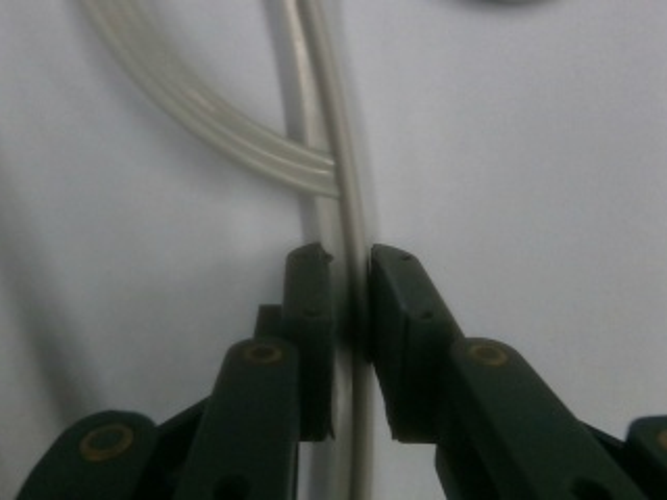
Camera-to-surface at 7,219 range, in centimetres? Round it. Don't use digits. Ten centimetres.
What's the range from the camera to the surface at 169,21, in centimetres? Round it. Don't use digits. Eight centimetres.
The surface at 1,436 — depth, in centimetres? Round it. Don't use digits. Ten centimetres.
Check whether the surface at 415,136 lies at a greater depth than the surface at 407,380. Yes.
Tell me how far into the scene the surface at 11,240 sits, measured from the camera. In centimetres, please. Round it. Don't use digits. Ten centimetres.
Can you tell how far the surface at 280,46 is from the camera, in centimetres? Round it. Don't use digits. Eight centimetres.
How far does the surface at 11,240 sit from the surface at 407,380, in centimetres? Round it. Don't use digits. Nine centimetres.
